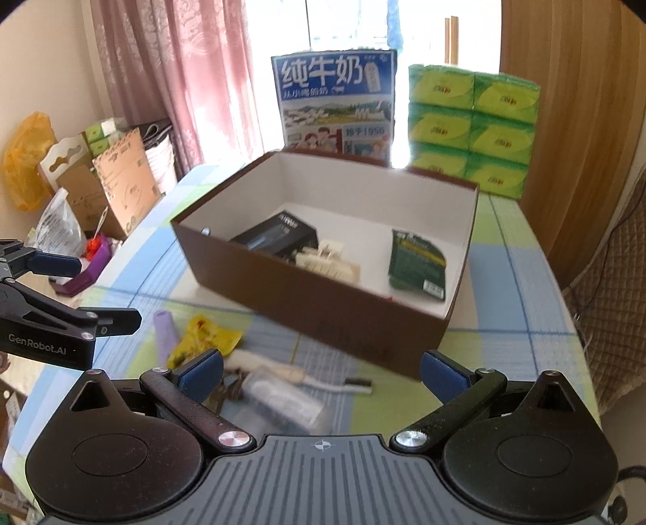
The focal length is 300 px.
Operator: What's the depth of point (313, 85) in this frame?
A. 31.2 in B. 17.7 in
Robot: B
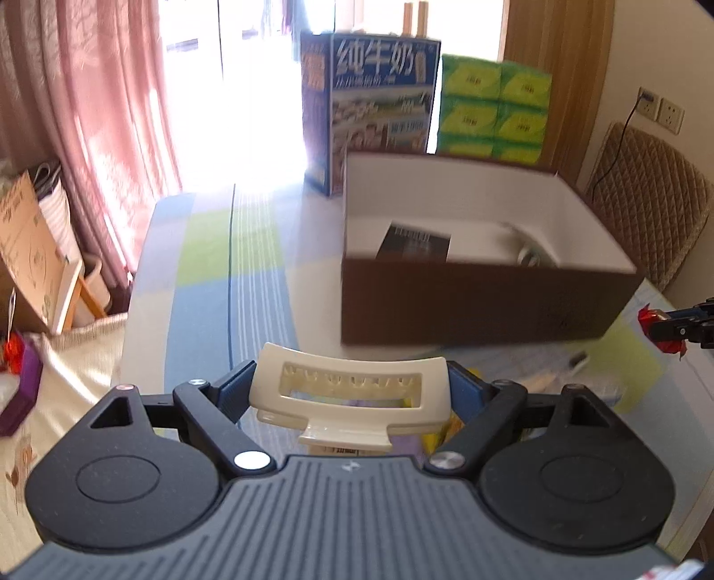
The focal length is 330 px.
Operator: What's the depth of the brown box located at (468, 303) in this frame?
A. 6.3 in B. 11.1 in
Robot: B
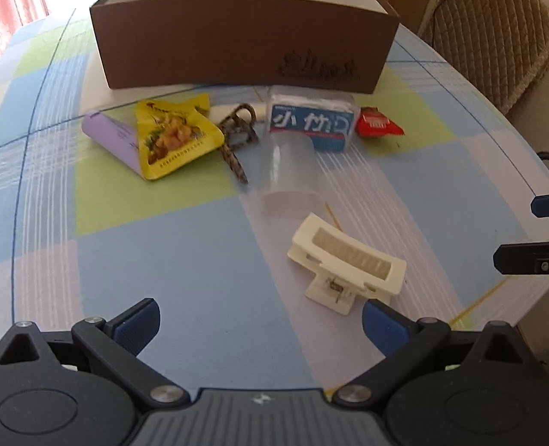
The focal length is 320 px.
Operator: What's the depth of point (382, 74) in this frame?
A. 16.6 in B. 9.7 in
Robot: A
